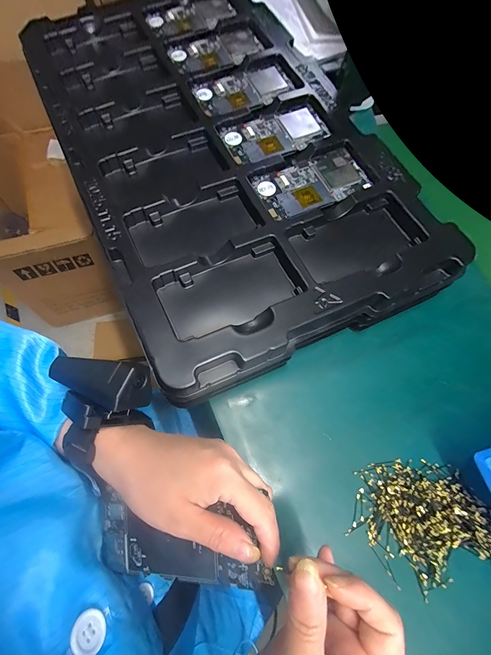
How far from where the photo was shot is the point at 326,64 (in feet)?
1.54

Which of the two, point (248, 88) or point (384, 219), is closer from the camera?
point (384, 219)

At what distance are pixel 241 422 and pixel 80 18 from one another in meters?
0.62

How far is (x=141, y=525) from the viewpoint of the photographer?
173mm

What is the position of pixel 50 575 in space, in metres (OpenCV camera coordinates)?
(-0.106, 0.135, 0.114)

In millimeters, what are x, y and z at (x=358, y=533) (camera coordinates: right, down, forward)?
(99, 186, 222)

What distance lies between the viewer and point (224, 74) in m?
0.41

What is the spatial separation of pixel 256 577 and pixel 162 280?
0.26 m

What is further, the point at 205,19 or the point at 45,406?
the point at 205,19

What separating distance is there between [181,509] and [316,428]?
158 mm

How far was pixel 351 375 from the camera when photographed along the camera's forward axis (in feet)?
0.94

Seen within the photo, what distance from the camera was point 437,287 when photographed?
0.31 metres

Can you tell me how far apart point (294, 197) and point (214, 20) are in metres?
0.34

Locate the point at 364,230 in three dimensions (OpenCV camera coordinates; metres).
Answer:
(0.123, -0.097, 0.322)

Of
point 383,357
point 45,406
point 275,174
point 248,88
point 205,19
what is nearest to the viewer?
point 45,406

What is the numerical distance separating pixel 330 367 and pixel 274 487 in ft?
0.43

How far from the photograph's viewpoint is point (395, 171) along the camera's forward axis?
1.140 ft

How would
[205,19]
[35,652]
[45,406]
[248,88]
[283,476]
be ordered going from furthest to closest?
[205,19], [248,88], [283,476], [45,406], [35,652]

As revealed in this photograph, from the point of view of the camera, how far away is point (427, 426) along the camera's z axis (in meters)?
0.27

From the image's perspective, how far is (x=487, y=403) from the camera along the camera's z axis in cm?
29.1

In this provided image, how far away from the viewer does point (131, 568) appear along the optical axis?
0.17 m

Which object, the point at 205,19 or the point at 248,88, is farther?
the point at 205,19

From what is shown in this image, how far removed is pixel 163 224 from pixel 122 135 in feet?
0.53
